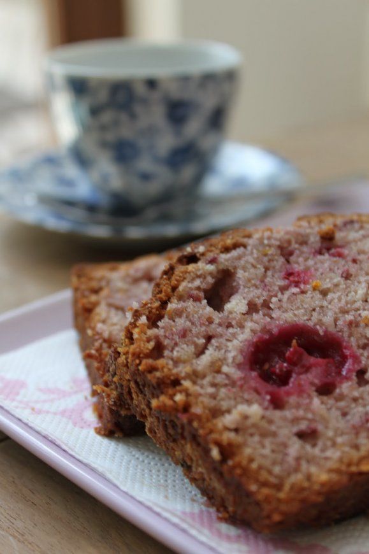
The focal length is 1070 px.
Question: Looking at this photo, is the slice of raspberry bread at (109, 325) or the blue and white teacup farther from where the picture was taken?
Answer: The blue and white teacup.

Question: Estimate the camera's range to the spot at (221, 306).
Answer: 312 millimetres.

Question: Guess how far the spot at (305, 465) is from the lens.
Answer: 276 millimetres.

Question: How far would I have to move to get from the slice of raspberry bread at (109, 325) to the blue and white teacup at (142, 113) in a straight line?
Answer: 127 millimetres.

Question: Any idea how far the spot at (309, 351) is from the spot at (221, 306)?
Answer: 30 millimetres.

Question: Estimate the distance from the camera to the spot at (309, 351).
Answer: 300 millimetres.

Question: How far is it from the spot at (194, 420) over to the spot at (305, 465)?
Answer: 31 millimetres.

